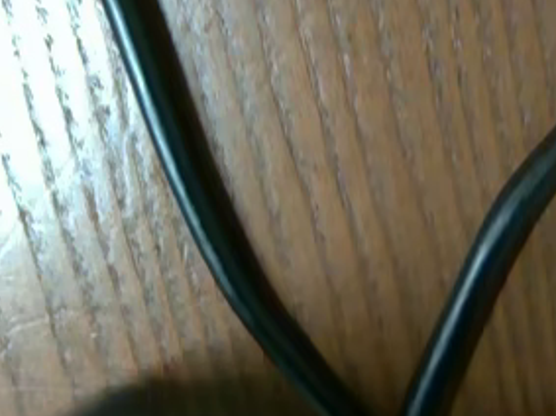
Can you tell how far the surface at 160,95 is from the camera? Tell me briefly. Approximately 3.5 inches.
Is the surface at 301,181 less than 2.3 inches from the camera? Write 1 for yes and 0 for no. 0
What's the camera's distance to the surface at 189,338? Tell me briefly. Roughly 3.9 inches from the viewpoint.
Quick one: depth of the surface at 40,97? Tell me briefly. The surface at 40,97 sits about 3.7 inches away.
